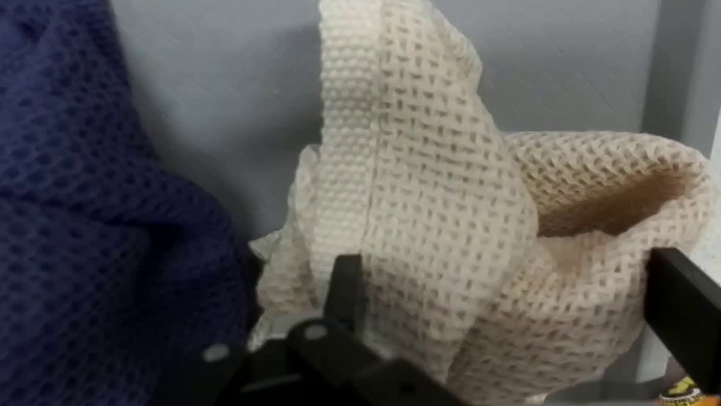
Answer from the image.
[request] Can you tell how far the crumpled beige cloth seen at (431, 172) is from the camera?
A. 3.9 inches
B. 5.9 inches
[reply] B
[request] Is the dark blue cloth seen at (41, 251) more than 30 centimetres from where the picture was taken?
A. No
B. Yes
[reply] A
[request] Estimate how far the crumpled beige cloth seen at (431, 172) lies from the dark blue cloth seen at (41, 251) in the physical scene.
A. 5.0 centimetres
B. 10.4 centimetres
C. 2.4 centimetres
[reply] B
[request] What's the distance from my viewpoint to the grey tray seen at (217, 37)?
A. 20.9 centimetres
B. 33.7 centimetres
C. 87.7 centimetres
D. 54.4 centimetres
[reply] A
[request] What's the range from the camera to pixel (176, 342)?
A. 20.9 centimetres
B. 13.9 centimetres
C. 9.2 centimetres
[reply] A
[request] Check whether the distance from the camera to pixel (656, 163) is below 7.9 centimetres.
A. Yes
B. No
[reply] B
